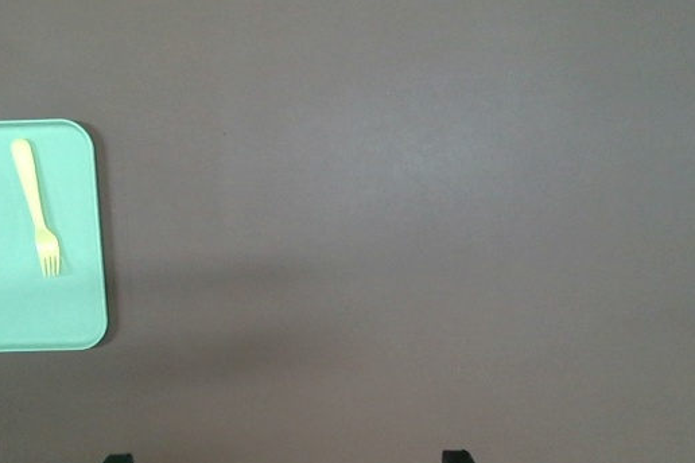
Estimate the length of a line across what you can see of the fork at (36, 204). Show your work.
Physical size ≈ 15.8 cm
Edges: (20, 139), (54, 275)
Apparent size = √((54 - 20)² + (275 - 139)²) = 140 px
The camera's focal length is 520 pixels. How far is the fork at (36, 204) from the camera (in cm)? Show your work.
Depth = focal length × physical size / apparent size = 520 × 15.8 / 140 = 58.7 cm
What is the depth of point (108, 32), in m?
0.57
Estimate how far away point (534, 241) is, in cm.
60.6
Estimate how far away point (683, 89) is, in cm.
58.2
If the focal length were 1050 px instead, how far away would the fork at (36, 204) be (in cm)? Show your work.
Depth = focal length × physical size / apparent size = 1050 × 15.8 / 140 = 118.5 cm
